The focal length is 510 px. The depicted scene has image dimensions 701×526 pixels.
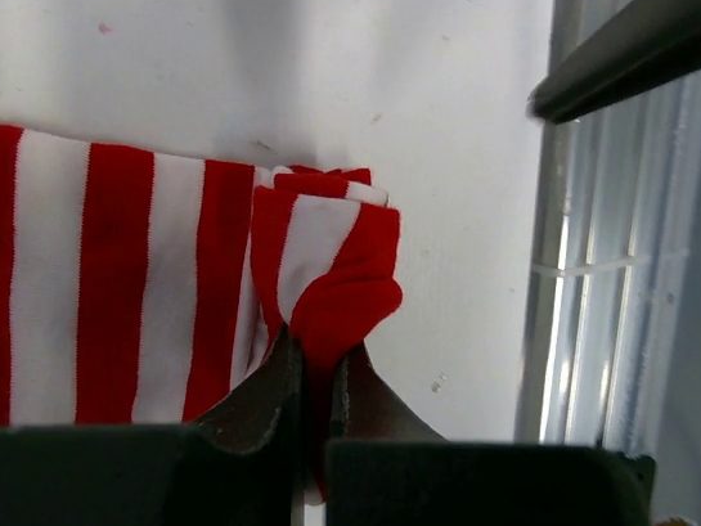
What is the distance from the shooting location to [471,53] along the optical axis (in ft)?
0.589

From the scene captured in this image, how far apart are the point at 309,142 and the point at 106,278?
0.071 meters

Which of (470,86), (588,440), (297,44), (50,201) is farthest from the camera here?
(588,440)

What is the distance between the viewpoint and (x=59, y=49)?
0.124m

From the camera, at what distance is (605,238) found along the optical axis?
0.739 feet

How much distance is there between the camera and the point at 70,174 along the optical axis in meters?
0.124

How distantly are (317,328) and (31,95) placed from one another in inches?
3.55

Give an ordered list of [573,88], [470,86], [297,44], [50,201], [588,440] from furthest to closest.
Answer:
[588,440] → [470,86] → [297,44] → [50,201] → [573,88]

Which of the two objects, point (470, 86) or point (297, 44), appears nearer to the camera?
point (297, 44)

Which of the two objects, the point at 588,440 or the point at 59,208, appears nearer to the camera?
the point at 59,208

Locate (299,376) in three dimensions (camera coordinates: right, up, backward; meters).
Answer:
(-0.011, -0.024, -0.104)

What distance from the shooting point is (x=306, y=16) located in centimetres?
15.1

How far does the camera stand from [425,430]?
7.7 centimetres

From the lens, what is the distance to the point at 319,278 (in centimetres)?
12.4

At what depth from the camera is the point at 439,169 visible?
181 mm

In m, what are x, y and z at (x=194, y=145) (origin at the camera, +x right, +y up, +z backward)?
(-0.044, 0.033, -0.143)

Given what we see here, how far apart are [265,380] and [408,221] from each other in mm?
95

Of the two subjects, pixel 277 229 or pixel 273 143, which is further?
pixel 273 143

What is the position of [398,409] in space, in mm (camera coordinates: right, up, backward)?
(8, -25, -87)

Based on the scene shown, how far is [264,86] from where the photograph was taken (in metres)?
0.149

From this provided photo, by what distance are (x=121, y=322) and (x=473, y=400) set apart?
0.142m

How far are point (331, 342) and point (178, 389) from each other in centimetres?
5.1

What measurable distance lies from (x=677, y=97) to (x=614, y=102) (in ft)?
0.645
